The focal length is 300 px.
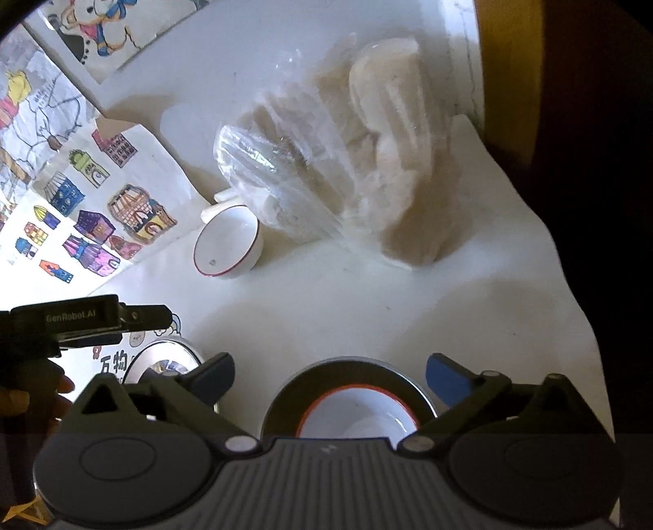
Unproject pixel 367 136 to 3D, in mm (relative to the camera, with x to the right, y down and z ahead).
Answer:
(23, -98, 185)

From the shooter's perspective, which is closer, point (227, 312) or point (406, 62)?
point (406, 62)

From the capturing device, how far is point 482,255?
0.232m

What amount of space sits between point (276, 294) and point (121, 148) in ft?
0.831

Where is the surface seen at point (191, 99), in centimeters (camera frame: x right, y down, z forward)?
(-14.6, -19.0, 24.5)

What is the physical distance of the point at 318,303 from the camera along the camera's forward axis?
27.1 cm

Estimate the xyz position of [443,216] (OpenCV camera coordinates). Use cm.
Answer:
(8.7, -5.3, 22.2)

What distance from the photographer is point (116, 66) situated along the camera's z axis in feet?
0.591

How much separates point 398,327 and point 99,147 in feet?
1.229

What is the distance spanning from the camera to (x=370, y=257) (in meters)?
0.272

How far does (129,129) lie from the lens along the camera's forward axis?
0.245 m

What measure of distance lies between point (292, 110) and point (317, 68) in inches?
1.88

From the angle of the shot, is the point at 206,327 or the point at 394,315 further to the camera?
the point at 206,327

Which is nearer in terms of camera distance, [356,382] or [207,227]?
[356,382]

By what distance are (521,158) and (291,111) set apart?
0.220 metres

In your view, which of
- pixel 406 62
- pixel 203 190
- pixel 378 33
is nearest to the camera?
pixel 406 62

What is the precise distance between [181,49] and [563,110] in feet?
1.131

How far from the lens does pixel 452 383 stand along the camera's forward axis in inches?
4.00

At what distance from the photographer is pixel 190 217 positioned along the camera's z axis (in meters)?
0.371

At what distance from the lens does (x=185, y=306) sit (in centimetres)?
33.6

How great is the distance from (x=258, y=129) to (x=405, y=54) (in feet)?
0.406

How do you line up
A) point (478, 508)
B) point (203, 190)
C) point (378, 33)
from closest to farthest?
1. point (478, 508)
2. point (378, 33)
3. point (203, 190)

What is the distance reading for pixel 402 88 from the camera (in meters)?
0.178
